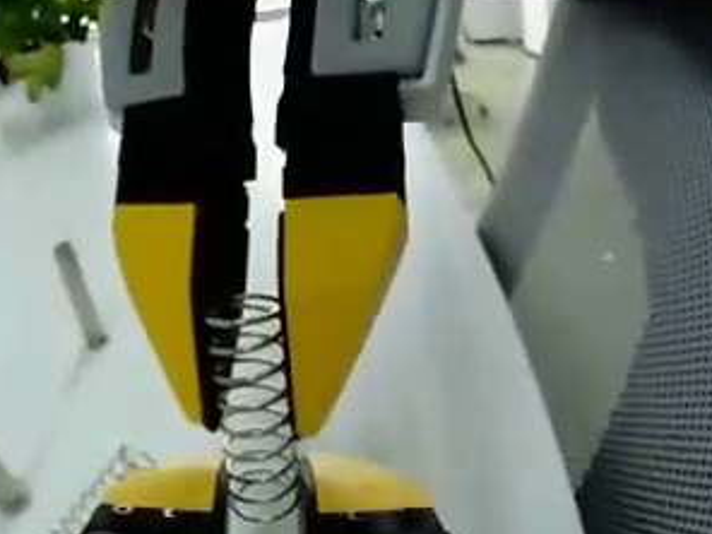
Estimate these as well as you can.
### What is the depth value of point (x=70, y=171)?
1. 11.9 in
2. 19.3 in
2.

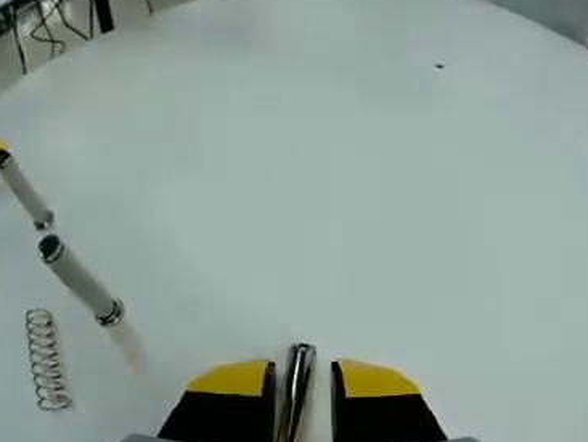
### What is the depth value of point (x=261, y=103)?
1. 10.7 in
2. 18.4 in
1.

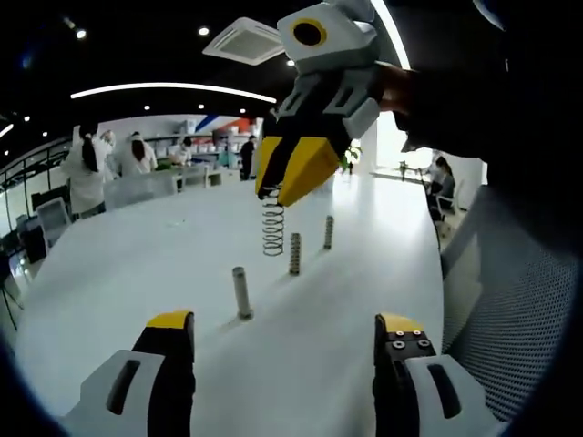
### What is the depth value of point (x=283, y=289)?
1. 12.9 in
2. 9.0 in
2.

